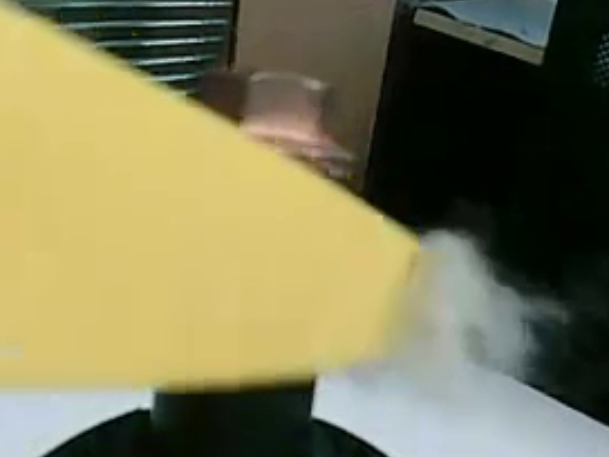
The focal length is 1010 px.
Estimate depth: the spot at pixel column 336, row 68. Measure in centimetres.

approximately 133.5cm

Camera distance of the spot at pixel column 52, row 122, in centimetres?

approximately 6.5cm

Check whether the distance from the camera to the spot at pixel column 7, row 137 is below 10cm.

yes

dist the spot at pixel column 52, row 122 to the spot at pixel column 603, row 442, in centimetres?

approximately 40.8cm

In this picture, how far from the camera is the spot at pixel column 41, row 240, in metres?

approximately 0.067m

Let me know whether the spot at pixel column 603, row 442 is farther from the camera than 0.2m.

yes

